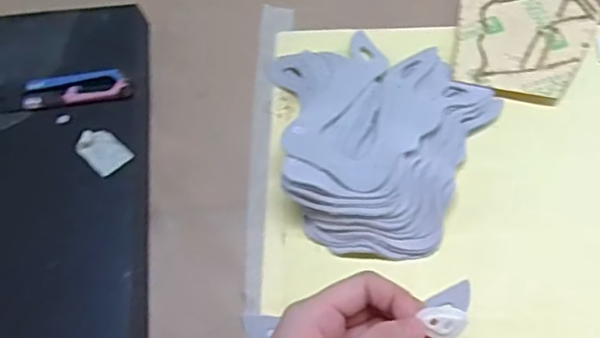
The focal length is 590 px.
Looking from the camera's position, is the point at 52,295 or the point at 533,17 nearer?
the point at 52,295

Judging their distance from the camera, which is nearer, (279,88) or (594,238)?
(594,238)

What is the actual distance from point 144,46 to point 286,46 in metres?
0.10

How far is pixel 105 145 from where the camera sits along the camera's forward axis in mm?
379

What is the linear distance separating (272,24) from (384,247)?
0.621 feet

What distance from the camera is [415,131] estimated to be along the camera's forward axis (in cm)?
36.7

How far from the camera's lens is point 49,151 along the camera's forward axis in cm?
38.0

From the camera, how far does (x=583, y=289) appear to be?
0.34 metres

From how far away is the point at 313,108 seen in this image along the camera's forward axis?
378mm

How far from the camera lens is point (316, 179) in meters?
0.34

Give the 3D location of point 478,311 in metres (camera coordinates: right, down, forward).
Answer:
(0.106, 0.084, 0.341)

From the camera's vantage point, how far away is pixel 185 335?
0.35 m

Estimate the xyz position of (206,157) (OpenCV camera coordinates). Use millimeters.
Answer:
(-60, -8, 397)

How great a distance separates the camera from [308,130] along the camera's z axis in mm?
362

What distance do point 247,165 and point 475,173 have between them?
149 millimetres

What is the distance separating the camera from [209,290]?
36.3 centimetres

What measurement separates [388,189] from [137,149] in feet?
0.54

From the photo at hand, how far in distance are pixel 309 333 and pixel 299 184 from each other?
0.280ft

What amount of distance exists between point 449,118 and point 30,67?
0.28 metres

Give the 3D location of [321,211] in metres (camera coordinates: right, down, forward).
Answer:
(0.013, 0.025, 0.353)

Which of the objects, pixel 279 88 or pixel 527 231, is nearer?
pixel 527 231
